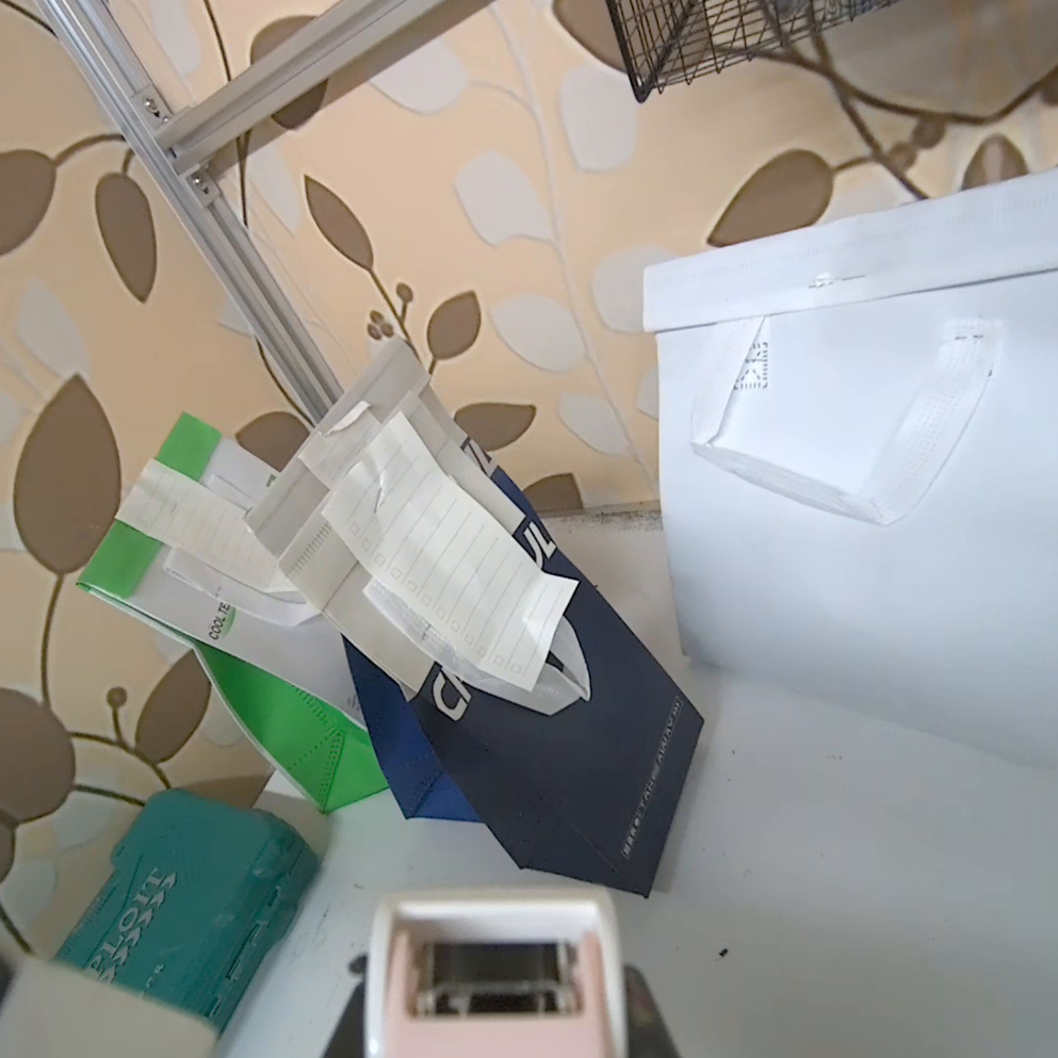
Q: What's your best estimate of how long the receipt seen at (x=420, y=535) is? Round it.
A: about 14 cm
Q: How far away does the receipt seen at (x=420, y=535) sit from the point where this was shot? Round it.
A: about 37 cm
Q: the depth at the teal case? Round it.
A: about 54 cm
